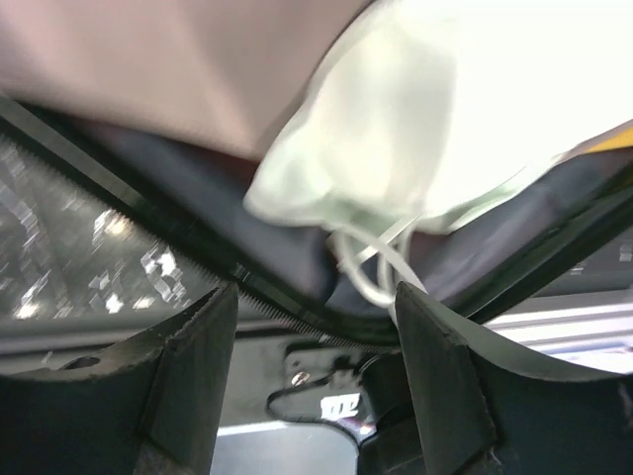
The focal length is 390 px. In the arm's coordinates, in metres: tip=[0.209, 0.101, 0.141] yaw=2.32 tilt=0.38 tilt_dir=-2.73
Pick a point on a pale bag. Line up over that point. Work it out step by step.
Pale bag: at (415, 129)
Where the gripper would land: (304, 237)
Gap right in the picture ~ 0.039 m
Gap up in the picture ~ 0.057 m
Picture right, in the arm's axes = (cos(yaw), sin(yaw)) = (cos(2.32), sin(2.32)) = (-0.681, 0.732)
Picture up, in the arm's axes = (-sin(yaw), cos(yaw)) = (-0.732, -0.681)
Move = gap right * picture right + gap up * picture up = 0.039 * (-0.681, 0.732) + 0.057 * (-0.732, -0.681) = (-0.068, -0.010) m
Goal = tip + move = (0.209, 0.101) + (-0.068, -0.010) = (0.141, 0.091) m
Length of the move = sqrt((-0.068)**2 + (-0.010)**2) = 0.069 m
Lined up already (within 0.02 m)? 0.069 >= 0.02, so no
